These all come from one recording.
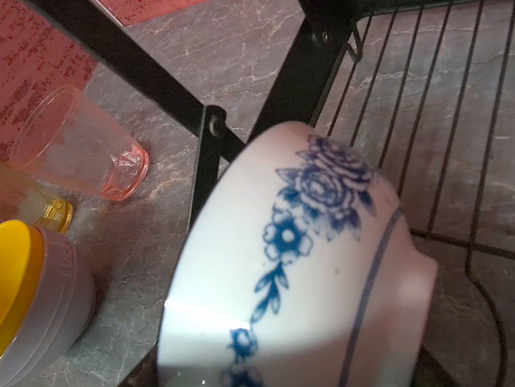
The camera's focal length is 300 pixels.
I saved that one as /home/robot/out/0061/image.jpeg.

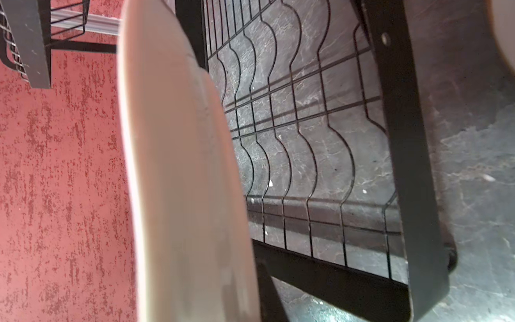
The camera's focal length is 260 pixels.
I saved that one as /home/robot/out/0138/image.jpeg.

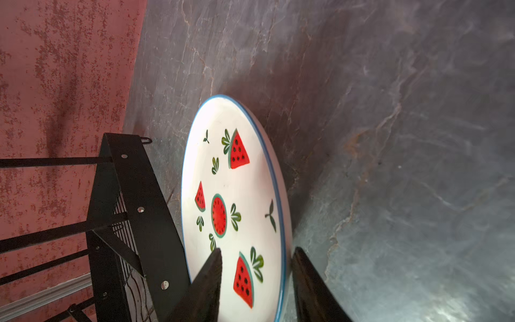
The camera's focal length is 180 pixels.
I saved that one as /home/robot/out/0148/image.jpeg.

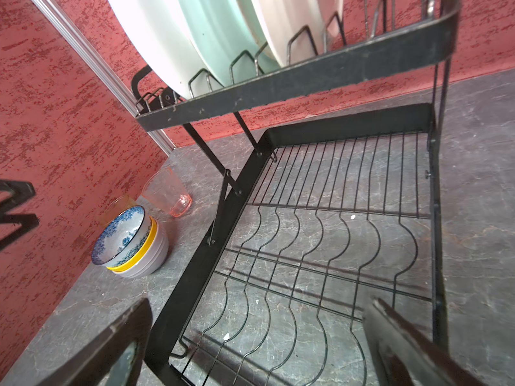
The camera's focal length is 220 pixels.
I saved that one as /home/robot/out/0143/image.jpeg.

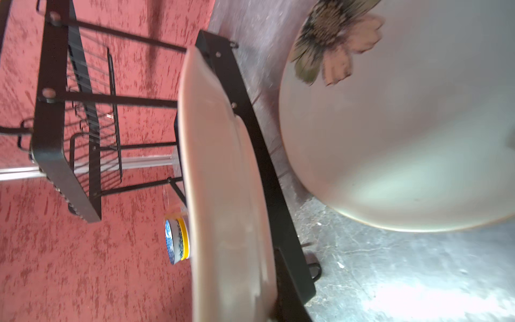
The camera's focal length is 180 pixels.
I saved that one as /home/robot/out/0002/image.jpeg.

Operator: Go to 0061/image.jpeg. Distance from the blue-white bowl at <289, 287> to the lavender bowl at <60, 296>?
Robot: about 9.1 inches
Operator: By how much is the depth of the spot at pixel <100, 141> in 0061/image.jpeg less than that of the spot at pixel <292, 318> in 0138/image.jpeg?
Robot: 2.0 inches
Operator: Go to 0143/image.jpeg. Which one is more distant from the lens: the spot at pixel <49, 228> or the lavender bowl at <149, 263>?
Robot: the spot at pixel <49, 228>
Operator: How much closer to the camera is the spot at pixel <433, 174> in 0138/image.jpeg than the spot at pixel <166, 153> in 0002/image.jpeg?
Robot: 28.3 inches
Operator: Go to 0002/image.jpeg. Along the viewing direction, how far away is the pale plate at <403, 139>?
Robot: about 5.6 inches
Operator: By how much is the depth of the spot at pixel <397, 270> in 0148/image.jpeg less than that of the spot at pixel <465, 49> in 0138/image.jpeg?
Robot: 2.4 inches
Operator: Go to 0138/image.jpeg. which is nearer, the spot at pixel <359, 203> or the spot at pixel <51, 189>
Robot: the spot at pixel <359, 203>
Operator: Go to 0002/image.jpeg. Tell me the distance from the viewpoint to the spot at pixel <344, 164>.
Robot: about 6.8 inches
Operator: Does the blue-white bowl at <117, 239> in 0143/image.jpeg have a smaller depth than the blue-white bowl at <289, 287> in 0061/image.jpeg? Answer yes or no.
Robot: no
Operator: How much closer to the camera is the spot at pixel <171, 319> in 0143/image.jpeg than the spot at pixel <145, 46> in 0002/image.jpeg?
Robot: 6.7 inches
